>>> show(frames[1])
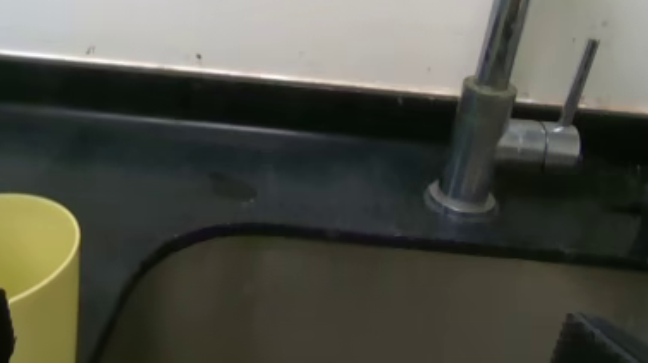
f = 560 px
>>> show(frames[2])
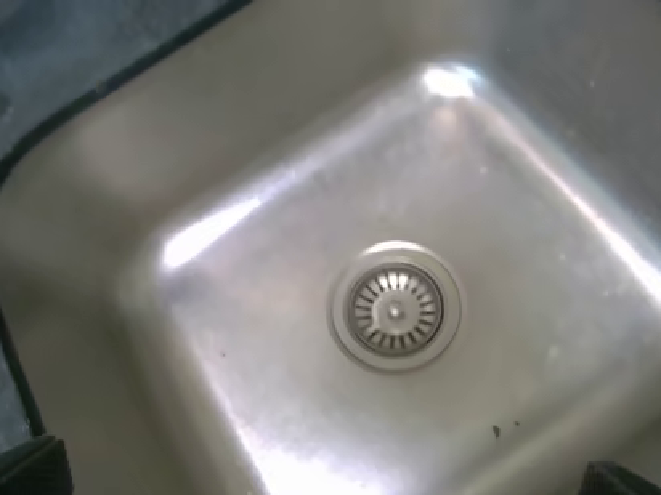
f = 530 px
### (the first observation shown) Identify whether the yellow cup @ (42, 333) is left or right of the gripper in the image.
left

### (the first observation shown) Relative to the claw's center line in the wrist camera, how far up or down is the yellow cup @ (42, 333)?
97 mm down

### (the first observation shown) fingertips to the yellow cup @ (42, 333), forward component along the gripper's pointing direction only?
84 mm

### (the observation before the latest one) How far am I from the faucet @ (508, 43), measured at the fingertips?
326 mm

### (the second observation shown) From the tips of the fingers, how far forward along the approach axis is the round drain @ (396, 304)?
320 mm

